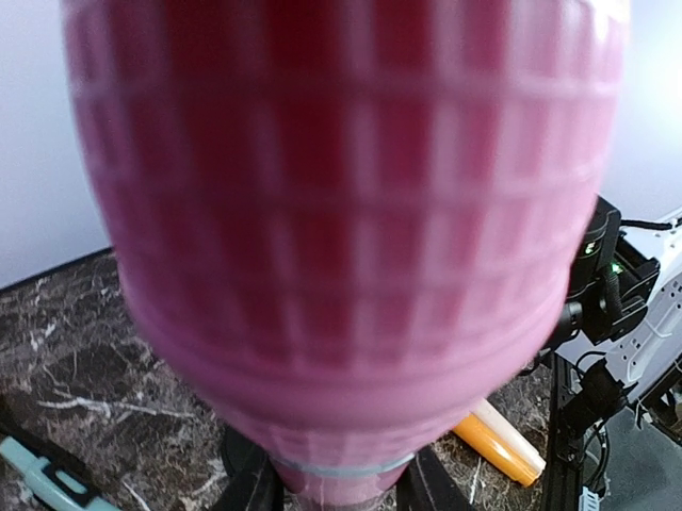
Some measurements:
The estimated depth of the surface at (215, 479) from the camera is 7 centimeters.
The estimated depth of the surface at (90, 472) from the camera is 24 centimeters.
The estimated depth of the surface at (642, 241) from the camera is 25 centimeters.
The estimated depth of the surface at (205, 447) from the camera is 31 centimeters.
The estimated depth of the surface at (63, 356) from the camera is 32 centimeters.
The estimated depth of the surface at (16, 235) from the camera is 35 centimeters.
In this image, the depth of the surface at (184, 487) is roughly 27 centimeters.
